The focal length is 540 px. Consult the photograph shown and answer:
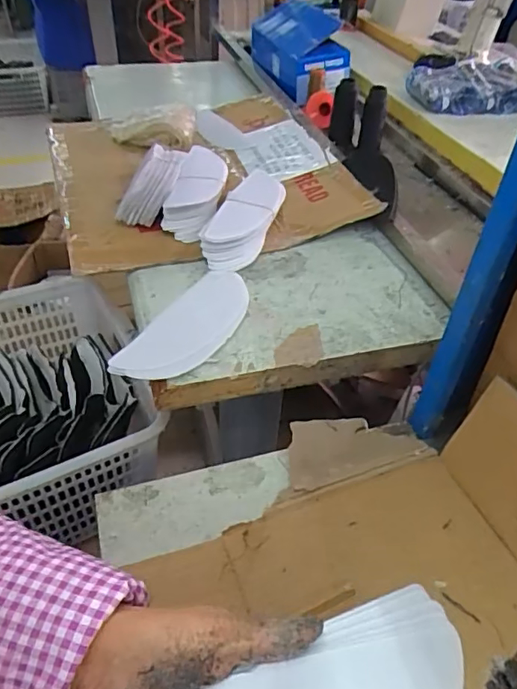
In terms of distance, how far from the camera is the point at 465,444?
0.58 m

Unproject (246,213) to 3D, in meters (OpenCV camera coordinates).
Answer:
(-0.017, -0.195, 0.806)

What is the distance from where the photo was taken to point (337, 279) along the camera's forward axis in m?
0.78

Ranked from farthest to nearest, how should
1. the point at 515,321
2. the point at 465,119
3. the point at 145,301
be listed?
the point at 465,119 → the point at 145,301 → the point at 515,321

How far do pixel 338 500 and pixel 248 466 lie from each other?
105 mm

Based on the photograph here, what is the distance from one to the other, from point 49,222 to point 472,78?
127.8cm

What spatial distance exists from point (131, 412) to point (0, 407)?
0.658ft

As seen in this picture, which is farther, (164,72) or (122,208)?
(164,72)

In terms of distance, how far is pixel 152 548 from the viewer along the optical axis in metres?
0.53

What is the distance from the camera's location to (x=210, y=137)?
3.634 feet

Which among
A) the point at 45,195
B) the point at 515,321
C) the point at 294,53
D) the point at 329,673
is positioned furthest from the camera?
the point at 45,195

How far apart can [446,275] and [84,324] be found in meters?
0.67

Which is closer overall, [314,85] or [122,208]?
[122,208]

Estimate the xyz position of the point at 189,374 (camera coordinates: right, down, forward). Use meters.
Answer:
(-0.079, 0.035, 0.618)

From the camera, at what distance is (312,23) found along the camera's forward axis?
1.35m

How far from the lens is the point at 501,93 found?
1077 millimetres

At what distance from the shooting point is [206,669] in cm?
28.1

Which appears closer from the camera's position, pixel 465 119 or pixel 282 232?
pixel 282 232

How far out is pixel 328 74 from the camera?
4.100ft

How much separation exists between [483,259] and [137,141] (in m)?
0.79

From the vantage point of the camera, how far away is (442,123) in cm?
108.0

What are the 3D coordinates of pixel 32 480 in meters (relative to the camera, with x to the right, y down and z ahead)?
(-0.288, 0.173, 0.688)

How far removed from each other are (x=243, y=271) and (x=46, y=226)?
117.2cm
